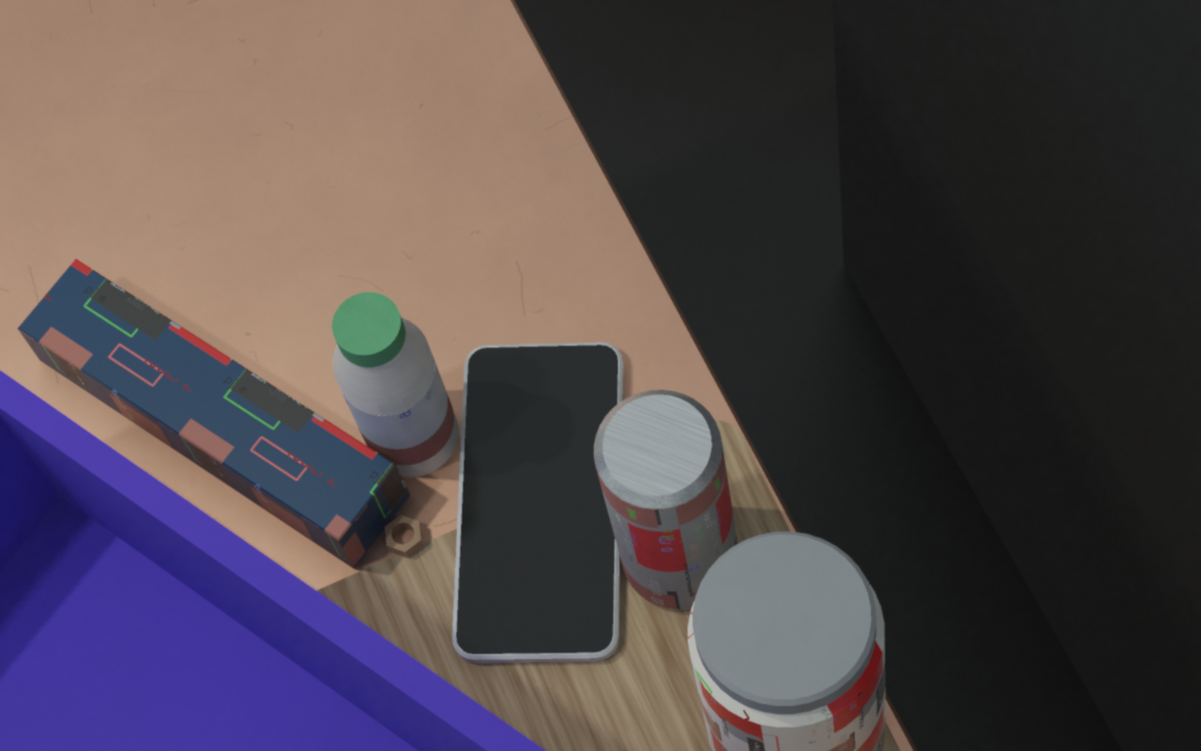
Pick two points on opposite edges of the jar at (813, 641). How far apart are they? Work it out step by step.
Real size ~ 7.8 cm
Edges: (688, 641), (884, 641)
Apparent size = 884 - 688 = 196 px
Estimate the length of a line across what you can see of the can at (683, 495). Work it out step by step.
Real size ~ 5.1 cm
Edges: (608, 511), (728, 487)
Apparent size = sqrt((728 - 608)**2 + (511 - 487)**2) = 122 px
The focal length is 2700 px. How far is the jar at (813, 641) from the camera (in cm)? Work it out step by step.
Depth = focal length * real size / apparent size = 2700 * 7.8 / 196 = 107.4 cm
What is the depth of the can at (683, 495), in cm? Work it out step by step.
Depth = focal length * real size / apparent size = 2700 * 5.1 / 122 = 112.9 cm
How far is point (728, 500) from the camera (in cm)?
115.5
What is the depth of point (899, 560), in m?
2.168
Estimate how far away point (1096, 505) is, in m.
1.824
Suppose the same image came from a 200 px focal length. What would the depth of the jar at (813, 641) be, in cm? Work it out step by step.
Depth = focal length * real size / apparent size = 200 * 7.8 / 196 = 8.0 cm
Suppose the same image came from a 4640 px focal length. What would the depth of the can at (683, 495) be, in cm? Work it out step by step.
Depth = focal length * real size / apparent size = 4640 * 5.1 / 122 = 194.0 cm
